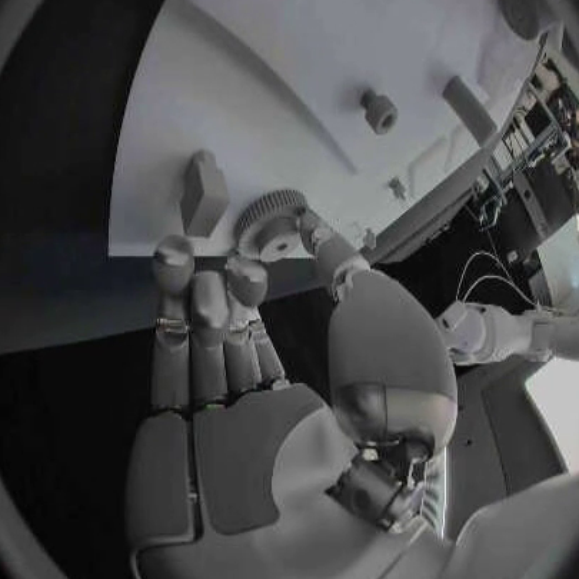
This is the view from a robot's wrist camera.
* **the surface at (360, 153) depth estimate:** 10.5cm
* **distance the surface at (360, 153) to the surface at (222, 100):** 8.7cm
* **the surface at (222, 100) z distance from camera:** 5.8cm
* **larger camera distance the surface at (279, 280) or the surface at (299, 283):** The surface at (299, 283)
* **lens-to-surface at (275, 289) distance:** 34.2cm
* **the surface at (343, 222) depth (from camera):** 21.8cm
